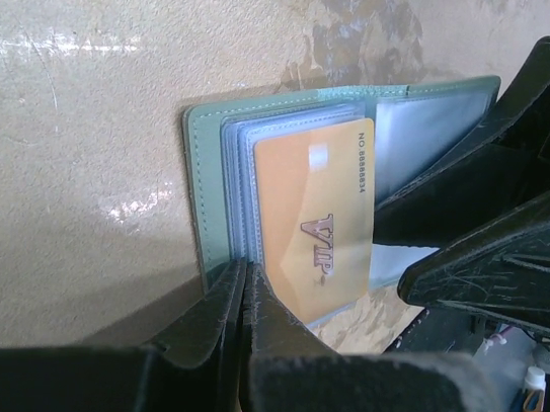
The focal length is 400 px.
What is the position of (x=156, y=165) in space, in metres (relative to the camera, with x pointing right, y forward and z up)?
(-0.037, 0.122, 0.013)

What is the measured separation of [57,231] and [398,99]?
13.3cm

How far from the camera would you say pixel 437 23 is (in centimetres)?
23.9

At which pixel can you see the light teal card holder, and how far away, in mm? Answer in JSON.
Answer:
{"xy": [203, 177], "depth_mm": 131}

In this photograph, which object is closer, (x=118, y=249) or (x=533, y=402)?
(x=118, y=249)

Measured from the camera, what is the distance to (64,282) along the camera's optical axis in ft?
0.356

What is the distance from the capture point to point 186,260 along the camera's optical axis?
138mm

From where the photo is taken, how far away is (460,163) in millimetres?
171

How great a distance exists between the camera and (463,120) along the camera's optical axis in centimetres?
18.3

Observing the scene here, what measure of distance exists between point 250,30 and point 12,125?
0.083m

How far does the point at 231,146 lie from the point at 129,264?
0.050 meters

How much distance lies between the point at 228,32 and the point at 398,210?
3.96 inches

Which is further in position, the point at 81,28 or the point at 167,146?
the point at 167,146

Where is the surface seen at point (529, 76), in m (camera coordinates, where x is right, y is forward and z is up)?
(0.112, 0.174, 0.057)

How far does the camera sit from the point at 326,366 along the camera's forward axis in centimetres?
3.2

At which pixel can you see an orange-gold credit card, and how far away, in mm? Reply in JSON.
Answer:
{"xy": [312, 223], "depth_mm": 153}

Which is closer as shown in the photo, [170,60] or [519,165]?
[170,60]

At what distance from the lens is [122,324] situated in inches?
4.87

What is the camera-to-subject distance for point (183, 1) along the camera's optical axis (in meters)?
0.118
